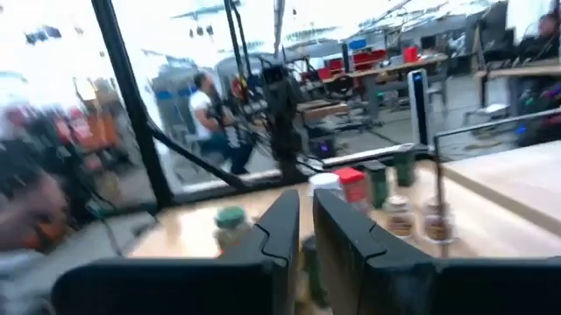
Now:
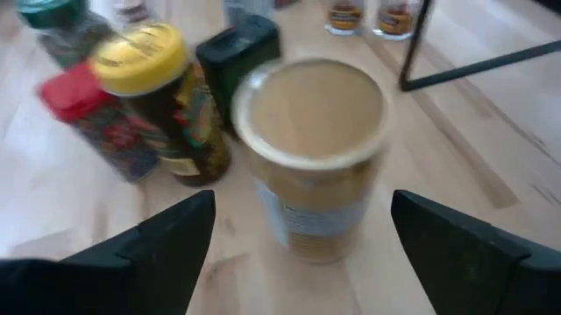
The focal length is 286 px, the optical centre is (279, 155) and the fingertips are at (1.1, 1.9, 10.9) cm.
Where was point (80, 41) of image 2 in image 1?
[237, 235]
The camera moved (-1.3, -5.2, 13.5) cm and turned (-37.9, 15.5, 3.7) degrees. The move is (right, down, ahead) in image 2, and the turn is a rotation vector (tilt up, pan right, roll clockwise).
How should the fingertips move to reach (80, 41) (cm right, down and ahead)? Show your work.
In image 1: (237, 235)
Lens distortion: small
With the camera's turn undone = (237, 235) rotated by (37.9, -15.5, -3.7) degrees = (146, 41)
Shift in x = 146 - 80 = 66 px
Pixels from centre = 146 - 279 = -133 px
Depth = (focal length * move right - pixels from centre * move ahead) / shift = (286 * (-1.3) - (-133) * 13.5) / 66 = (-371.8 - (-1795.5)) / 66 = 1423.7 / 66 = 21.6 cm
Right of the camera: about -15.2 cm
Down from the camera: about -8.7 cm
Offset = (right, down, depth) - fingertips = (-15.2, -8.7, 21.6) - (1.1, 1.9, 10.9) = (-16.3, -10.6, 10.7) cm
Between the fingers? no
